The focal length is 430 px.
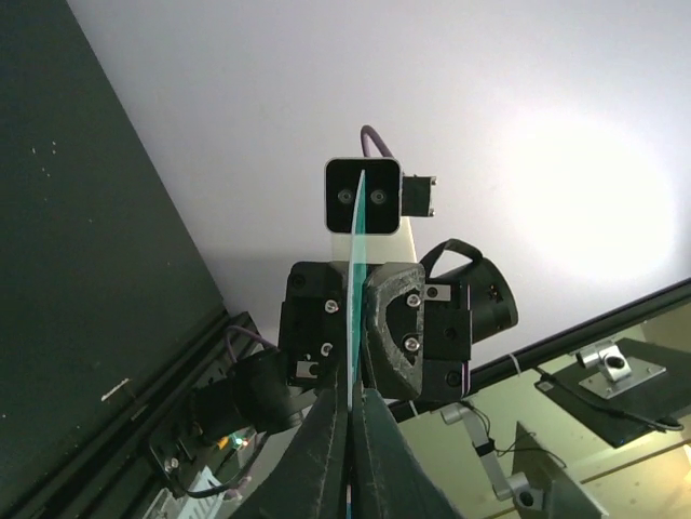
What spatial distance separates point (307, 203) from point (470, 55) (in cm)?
36.4

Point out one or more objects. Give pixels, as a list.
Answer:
- card (357, 270)

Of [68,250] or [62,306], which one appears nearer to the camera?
[62,306]

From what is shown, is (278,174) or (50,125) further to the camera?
(278,174)

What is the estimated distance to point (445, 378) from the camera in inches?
8.12

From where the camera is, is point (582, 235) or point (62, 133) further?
point (582, 235)

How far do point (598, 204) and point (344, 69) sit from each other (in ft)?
1.625

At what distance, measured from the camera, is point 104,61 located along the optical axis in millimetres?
716

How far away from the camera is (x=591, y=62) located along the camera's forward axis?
2.257 ft

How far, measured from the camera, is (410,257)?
0.236 meters

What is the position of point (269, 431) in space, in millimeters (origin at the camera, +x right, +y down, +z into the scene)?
(-84, 183, 458)

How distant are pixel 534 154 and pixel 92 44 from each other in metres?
0.776

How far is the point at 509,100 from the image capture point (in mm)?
702

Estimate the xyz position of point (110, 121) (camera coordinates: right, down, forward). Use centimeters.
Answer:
(-33.8, -20.2, 60.2)

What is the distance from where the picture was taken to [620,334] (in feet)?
2.690

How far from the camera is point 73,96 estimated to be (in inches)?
21.23

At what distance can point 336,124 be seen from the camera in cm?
72.2

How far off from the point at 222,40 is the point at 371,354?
0.716m
